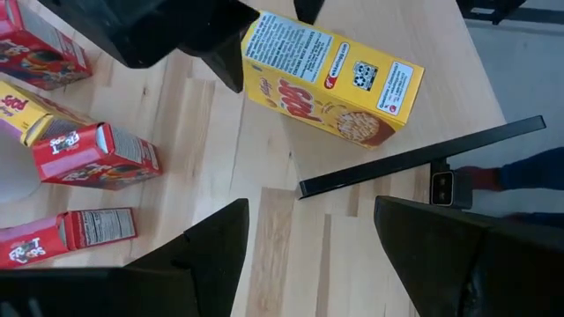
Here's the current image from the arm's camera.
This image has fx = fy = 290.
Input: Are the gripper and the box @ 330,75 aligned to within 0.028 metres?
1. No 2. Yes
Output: 1.
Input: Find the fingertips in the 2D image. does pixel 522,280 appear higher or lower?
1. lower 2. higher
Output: 1.
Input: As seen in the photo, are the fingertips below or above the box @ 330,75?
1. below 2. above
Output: 1.
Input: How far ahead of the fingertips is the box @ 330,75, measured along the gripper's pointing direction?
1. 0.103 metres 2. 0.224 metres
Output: 1.
